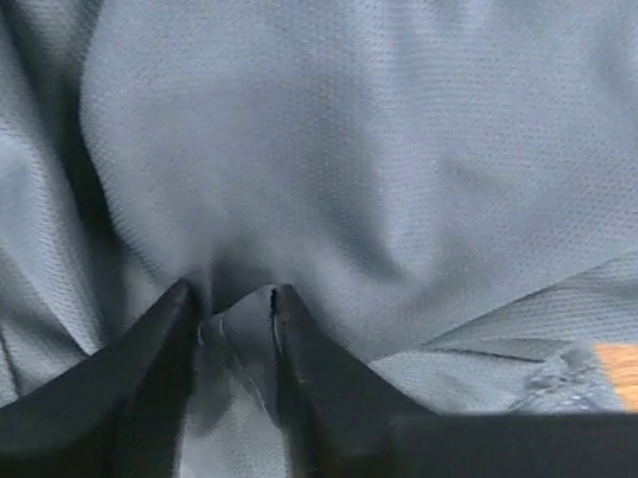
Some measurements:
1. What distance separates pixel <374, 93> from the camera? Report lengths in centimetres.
Depth: 12.3 cm.
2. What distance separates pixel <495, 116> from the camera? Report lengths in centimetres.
Depth: 12.9 cm.
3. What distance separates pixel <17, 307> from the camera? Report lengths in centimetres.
Depth: 14.4 cm.
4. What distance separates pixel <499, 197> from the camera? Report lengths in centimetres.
Depth: 13.7 cm.
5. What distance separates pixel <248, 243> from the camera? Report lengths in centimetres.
Depth: 14.0 cm.
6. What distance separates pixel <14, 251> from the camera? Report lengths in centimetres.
Depth: 13.0 cm.
